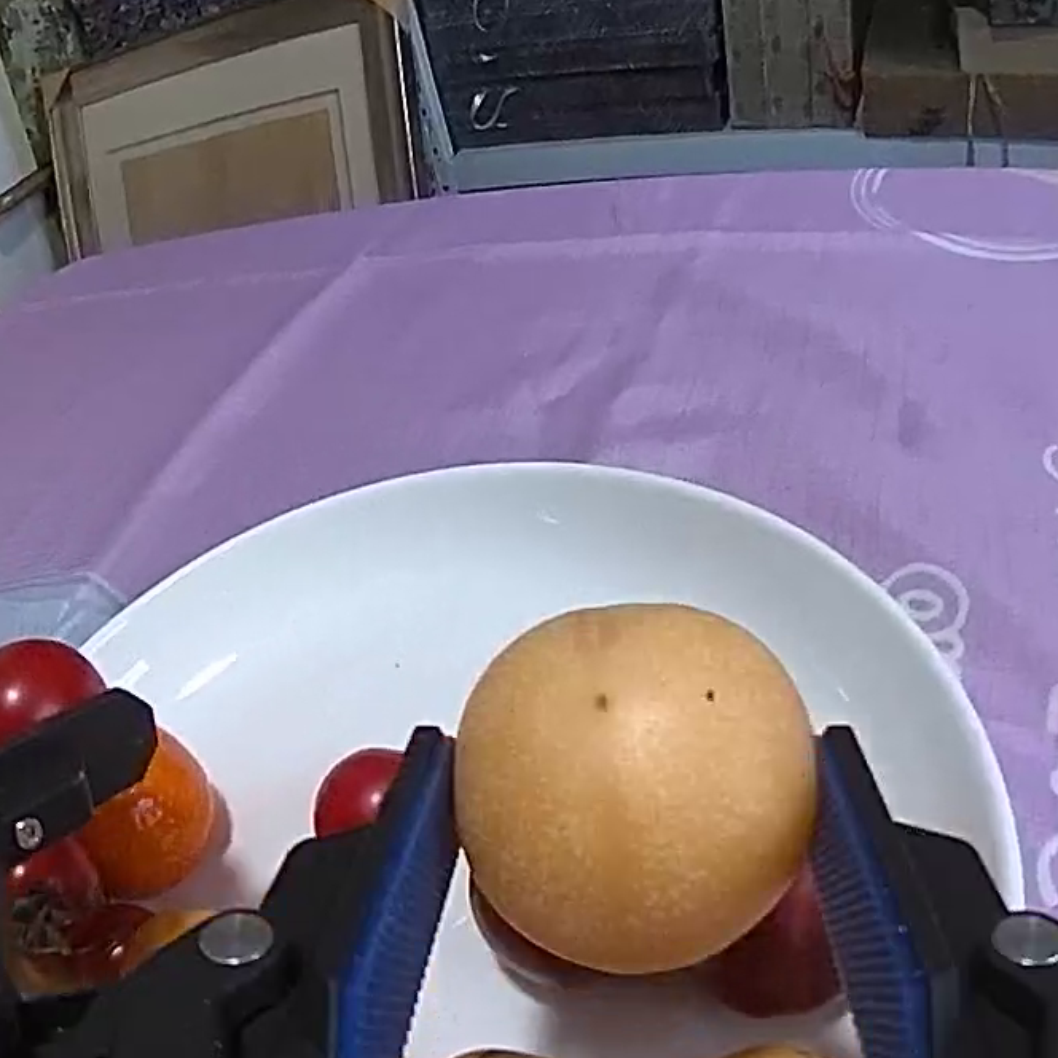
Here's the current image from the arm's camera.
With respect to the white plate at x=346, y=623, is the pale yellow round fruit at x=639, y=789 on the right or the left as seen in the photo?
=> Right
Is the pale yellow round fruit at x=639, y=789 to the right of the orange fruit at x=161, y=826 or to the left of it, in the image?
=> Right
Assess: is the pale yellow round fruit at x=639, y=789 too wide for a finger spread of 2.7 cm? (Y/N)
=> Y
Looking from the white plate at x=346, y=623 in the image, is the orange fruit at x=161, y=826 up or down?
=> Down
Is the white plate at x=346, y=623 supposed to come closer to the camera or go farther from the camera to get to the pale yellow round fruit at x=639, y=789?
=> Closer
